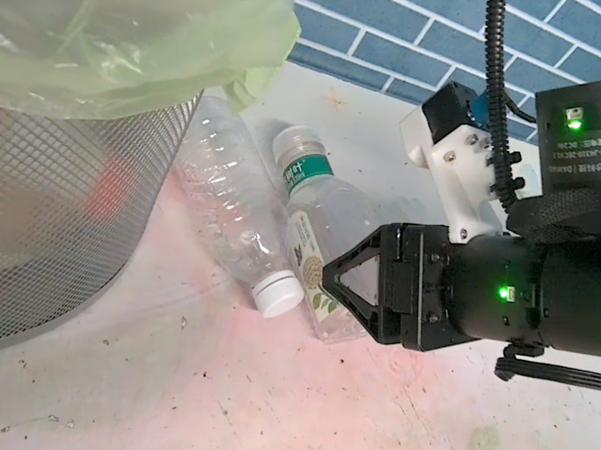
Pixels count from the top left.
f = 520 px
Q1. For my depth test, please say which of point (x=301, y=145) and point (x=502, y=270) is the farther object.
A1. Point (x=301, y=145) is farther.

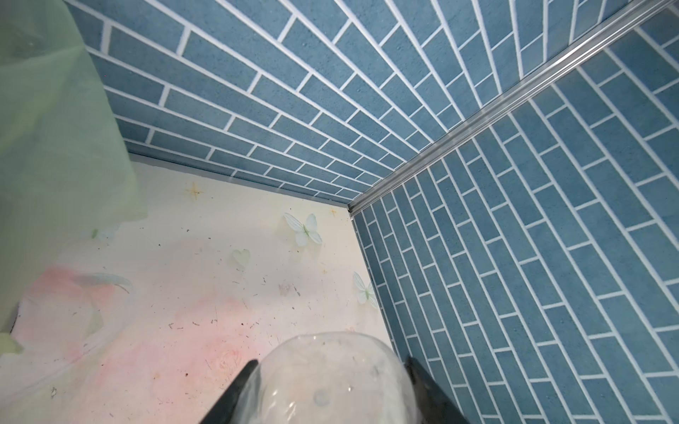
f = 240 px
Q2. For my depth test, please say which of point (x=432, y=252) and point (x=283, y=246) is the farther object.
A2. Point (x=432, y=252) is farther.

